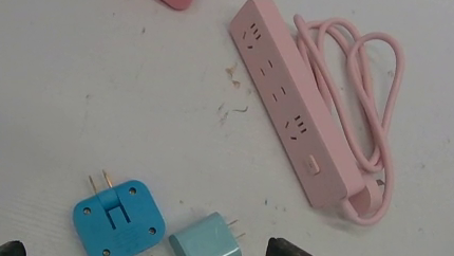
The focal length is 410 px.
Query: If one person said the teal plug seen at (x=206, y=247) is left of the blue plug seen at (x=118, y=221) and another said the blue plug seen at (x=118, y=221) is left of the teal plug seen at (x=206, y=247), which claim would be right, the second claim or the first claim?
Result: the second claim
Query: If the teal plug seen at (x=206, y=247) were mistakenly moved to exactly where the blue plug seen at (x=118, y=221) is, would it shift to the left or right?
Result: left
